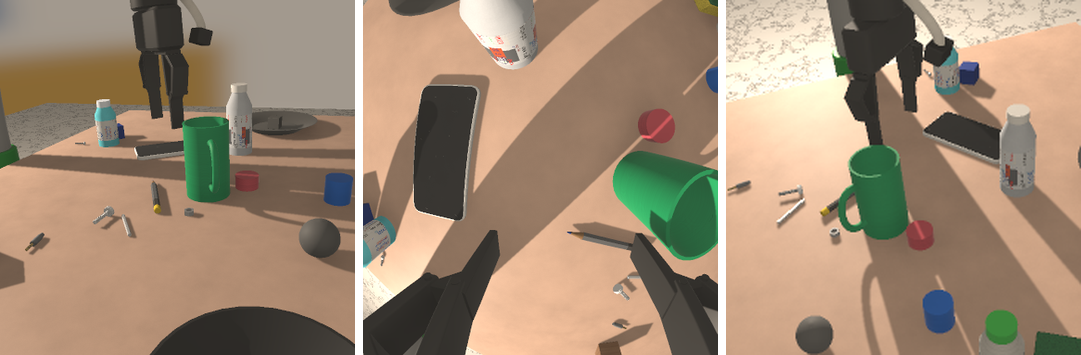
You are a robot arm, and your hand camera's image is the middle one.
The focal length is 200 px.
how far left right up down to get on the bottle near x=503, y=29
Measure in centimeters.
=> 4.1 to the left, then 14.3 up
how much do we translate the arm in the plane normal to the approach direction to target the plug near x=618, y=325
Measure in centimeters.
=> 10.6 to the right, then 23.0 down
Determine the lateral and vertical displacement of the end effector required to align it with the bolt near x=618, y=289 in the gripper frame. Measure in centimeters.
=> 8.3 to the right, then 13.0 down
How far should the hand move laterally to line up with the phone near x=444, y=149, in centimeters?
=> 12.8 to the left
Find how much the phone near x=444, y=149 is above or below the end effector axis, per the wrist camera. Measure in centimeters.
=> 5.9 up
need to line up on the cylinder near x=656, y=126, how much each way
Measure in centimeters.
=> 9.6 to the right, then 8.5 up
